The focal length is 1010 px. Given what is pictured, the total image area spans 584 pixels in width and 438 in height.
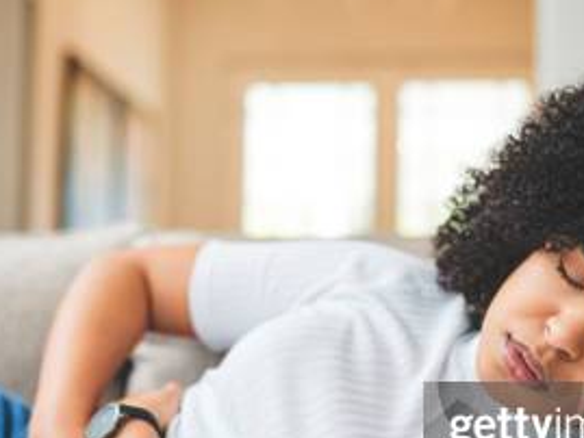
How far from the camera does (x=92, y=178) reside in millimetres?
5695

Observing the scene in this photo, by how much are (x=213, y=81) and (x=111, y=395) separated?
6.51m

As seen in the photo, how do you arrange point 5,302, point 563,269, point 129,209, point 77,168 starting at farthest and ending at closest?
point 129,209
point 77,168
point 5,302
point 563,269

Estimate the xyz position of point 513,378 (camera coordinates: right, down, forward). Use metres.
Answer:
(0.23, 0.16, 1.03)

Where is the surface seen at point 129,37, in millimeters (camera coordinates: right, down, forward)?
(-1071, -1185, 6760)

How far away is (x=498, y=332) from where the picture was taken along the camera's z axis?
1056mm

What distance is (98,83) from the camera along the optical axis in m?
5.94

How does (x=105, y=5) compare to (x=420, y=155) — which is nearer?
(x=105, y=5)

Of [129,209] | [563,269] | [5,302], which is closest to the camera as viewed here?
[563,269]

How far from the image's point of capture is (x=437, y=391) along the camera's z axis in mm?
1072

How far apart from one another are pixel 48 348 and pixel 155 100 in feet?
20.8

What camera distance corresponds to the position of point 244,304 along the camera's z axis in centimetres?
127

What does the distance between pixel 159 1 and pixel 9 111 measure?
378 cm

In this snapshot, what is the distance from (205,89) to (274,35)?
0.67 m

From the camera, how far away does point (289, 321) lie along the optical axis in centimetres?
113

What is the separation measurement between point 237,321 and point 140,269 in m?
0.16

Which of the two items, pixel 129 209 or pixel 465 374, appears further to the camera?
pixel 129 209

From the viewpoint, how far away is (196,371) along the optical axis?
54.5 inches

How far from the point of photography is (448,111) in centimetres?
758

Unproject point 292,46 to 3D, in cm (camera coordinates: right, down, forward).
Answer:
(0, -129, 772)

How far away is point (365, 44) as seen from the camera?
25.1 feet

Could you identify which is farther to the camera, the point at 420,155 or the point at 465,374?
the point at 420,155

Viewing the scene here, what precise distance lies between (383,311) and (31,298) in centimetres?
56
